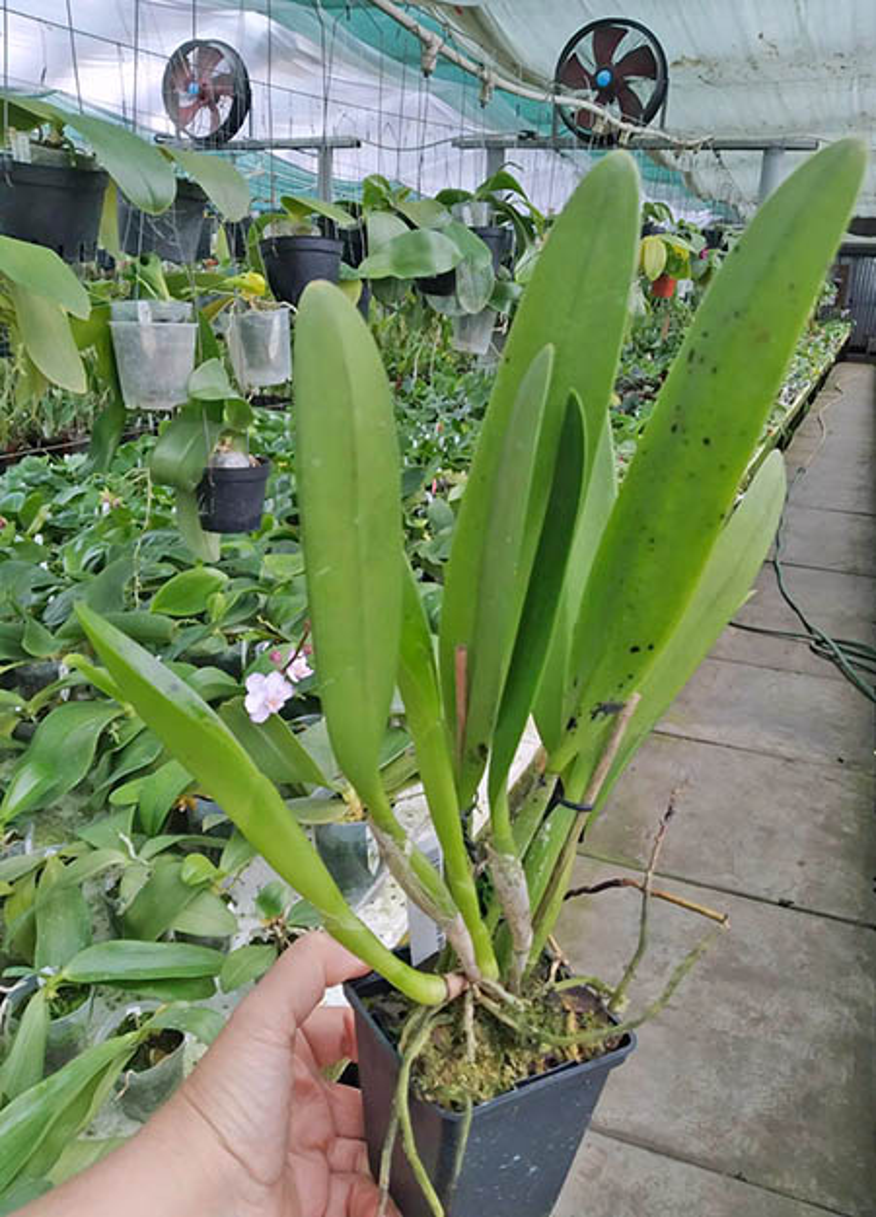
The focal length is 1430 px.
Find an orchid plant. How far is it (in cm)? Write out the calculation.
Pixel: (514, 577)
Endpoints: (320, 904), (841, 141)
Apparent size = √((841 - 320)² + (904 - 141)²) = 924 px
True size ≈ 43.6 cm
Depth = focal length · true size / apparent size = 1430 · 43.6 / 924 = 67.5 cm
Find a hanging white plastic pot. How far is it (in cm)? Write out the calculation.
Pixel: (154, 353)
Endpoints: (150, 300), (156, 409)
Apparent size = √((156 - 150)² + (409 - 300)²) = 109 px
True size ≈ 10.4 cm
Depth = focal length · true size / apparent size = 1430 · 10.4 / 109 = 136.4 cm
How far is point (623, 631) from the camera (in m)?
0.69
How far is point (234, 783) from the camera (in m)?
0.62
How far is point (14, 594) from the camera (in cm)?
160.1
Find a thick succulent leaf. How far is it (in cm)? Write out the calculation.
Pixel: (707, 433)
Endpoints: (579, 742), (841, 141)
Apparent size = √((841 - 579)² + (742 - 141)²) = 656 px
True size ≈ 29.4 cm
Depth = focal length · true size / apparent size = 1430 · 29.4 / 656 = 64.1 cm
